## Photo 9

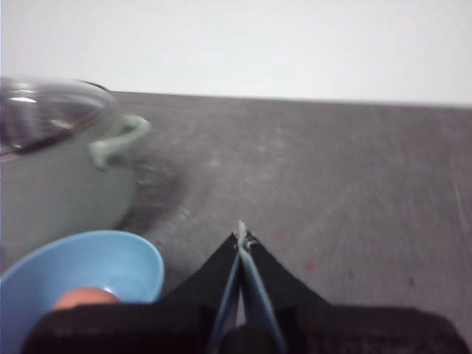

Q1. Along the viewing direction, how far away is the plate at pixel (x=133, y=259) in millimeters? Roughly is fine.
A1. 288 millimetres.

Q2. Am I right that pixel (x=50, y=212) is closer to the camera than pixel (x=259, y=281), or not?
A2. No.

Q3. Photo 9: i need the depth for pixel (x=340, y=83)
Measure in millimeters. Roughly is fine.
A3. 718 millimetres.

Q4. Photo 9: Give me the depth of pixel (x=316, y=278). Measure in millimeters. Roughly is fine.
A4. 310 millimetres.

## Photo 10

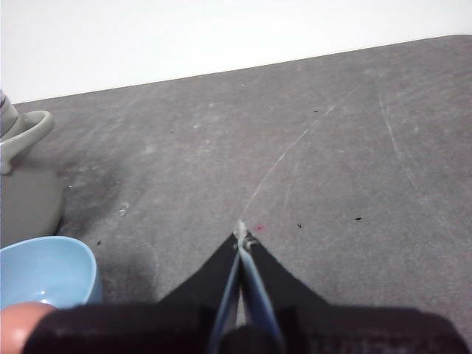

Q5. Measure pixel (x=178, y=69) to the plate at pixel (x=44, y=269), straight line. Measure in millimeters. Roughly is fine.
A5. 570 millimetres.

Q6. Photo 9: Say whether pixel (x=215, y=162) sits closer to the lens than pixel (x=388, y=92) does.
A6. Yes.

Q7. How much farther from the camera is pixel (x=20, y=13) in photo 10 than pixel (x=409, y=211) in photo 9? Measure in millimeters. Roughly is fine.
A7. 291 millimetres.

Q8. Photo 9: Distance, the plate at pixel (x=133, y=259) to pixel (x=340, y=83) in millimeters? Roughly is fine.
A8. 594 millimetres.

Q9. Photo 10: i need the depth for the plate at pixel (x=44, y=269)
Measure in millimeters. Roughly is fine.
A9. 263 millimetres.

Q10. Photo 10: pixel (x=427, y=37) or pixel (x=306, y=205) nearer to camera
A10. Pixel (x=306, y=205).

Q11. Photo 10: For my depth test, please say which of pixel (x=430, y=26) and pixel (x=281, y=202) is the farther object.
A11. Pixel (x=430, y=26).

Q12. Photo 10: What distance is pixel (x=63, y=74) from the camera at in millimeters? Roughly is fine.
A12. 751 millimetres.

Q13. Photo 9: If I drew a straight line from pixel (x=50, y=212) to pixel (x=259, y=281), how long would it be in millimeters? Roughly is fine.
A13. 245 millimetres.

